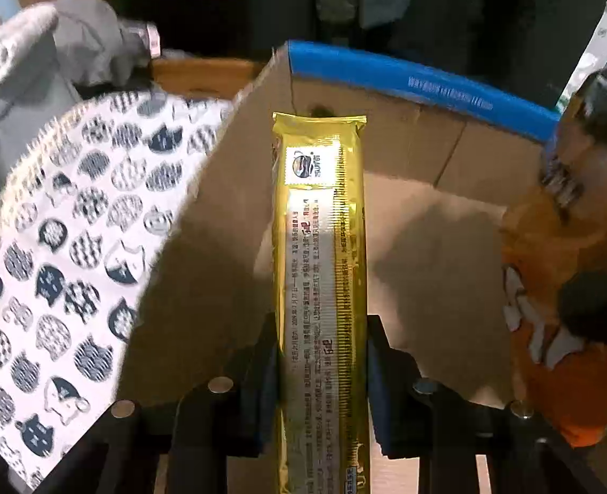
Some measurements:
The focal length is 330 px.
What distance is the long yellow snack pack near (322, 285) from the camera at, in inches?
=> Roughly 4.2 in from the viewpoint.
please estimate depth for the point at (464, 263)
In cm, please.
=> The point at (464, 263) sits about 23.4 cm away.
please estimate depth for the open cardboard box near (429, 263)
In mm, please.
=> 234 mm or so.
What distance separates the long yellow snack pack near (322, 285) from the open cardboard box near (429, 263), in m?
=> Best guess: 0.156 m.
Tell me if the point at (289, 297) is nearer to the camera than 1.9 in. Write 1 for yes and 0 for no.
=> 0
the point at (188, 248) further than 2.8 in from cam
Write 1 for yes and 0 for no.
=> 1
